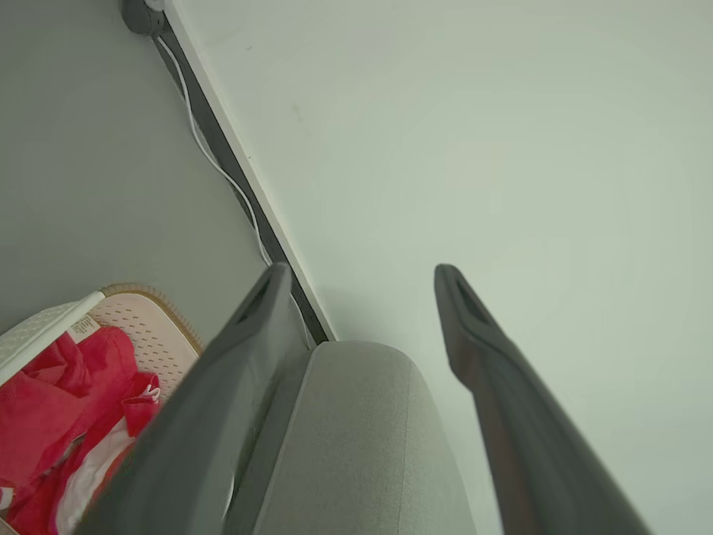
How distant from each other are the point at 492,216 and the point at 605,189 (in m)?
0.173

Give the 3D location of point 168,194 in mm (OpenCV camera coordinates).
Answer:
(-291, -113, 547)

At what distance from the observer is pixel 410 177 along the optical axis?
24.76 inches

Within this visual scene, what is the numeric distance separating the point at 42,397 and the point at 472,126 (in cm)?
61.0

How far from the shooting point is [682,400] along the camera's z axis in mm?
783

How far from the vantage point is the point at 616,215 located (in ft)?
1.936

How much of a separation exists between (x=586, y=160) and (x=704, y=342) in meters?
0.471

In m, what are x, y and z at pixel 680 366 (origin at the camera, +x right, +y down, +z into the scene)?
(0.667, 0.205, 0.739)

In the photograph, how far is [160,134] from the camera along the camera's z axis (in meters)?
0.544

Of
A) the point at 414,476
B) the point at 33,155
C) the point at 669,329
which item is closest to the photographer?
the point at 33,155

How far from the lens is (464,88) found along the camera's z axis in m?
0.520

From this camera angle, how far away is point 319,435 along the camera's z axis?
59.2 centimetres

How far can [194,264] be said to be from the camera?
0.584 meters

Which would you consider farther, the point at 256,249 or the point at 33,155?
the point at 256,249

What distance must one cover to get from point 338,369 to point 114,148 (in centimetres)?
50.5

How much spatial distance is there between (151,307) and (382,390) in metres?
0.399

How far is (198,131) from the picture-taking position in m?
0.616

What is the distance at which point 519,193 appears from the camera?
1.996ft

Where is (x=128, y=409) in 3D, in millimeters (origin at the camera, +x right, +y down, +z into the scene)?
(-264, 164, 411)

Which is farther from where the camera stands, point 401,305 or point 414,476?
point 401,305

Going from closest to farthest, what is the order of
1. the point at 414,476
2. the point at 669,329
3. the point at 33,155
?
the point at 33,155 < the point at 414,476 < the point at 669,329

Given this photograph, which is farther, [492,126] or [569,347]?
[569,347]

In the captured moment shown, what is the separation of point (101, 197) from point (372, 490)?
1.767ft
